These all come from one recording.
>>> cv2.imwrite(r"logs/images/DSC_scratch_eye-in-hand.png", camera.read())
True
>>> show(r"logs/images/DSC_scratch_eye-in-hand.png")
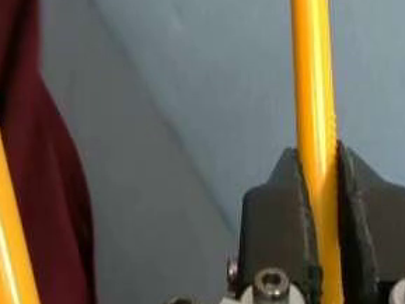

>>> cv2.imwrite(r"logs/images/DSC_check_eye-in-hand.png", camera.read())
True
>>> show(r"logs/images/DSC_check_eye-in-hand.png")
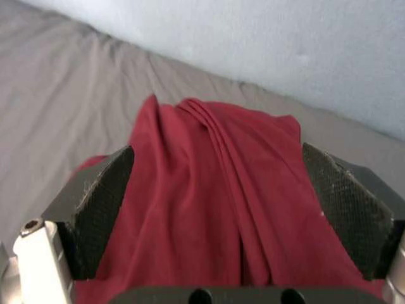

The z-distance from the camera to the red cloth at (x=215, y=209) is 0.241 metres.
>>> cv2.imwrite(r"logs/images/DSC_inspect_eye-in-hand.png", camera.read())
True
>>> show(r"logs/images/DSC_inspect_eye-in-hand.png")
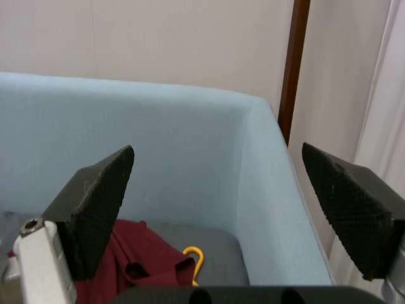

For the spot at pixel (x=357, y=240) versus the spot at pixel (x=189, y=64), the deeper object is the spot at pixel (x=189, y=64).
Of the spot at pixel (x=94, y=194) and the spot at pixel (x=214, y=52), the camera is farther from the spot at pixel (x=214, y=52).
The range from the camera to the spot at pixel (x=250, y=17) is 0.461 metres.
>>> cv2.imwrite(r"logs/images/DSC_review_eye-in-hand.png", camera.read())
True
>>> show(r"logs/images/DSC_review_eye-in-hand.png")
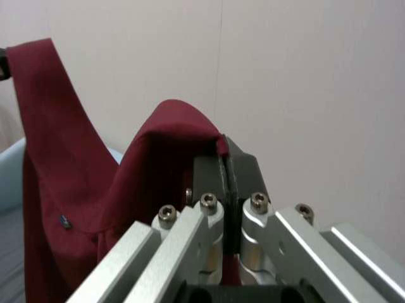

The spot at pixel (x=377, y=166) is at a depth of 0.580 metres.
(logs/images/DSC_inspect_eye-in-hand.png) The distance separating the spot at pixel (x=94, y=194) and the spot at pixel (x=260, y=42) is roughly 0.481 metres.
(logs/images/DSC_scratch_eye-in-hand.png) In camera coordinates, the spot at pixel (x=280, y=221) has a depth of 0.103 metres.
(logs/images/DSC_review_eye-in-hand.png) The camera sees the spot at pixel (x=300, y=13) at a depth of 0.557 metres.
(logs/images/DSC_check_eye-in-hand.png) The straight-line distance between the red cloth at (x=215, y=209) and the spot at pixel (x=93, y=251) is 0.171 metres.
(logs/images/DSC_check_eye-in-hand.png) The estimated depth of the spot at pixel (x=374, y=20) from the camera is 0.279 metres.
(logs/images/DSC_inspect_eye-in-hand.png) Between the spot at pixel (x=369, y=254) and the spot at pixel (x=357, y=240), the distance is 0.006 metres.
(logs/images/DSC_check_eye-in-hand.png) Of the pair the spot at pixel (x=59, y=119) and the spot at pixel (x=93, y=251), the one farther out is the spot at pixel (x=59, y=119).
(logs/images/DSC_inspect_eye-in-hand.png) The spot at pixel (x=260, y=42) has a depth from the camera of 0.478 metres.
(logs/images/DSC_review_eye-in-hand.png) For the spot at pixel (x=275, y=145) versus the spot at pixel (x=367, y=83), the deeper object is the spot at pixel (x=275, y=145).
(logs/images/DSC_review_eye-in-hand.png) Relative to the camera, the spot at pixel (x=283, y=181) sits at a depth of 0.717 metres.
